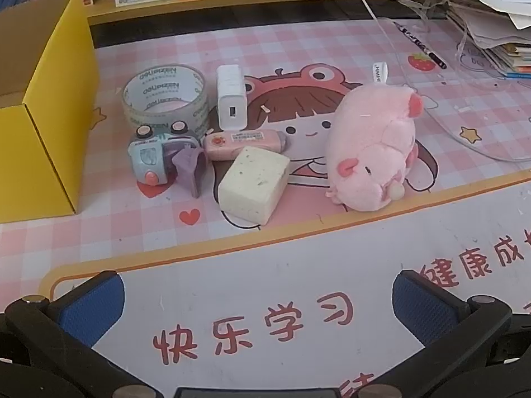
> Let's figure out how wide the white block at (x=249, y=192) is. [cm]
4.5 centimetres or so.
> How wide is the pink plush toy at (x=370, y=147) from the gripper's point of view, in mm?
Roughly 75 millimetres.
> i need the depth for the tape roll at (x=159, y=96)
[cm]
That's 43.2 centimetres.
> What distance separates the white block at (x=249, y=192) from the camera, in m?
Estimated at 0.315 metres.
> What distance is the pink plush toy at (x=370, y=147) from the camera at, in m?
Roughly 0.313 metres.
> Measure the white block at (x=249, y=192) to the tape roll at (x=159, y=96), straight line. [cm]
About 18.1 centimetres, straight-line.
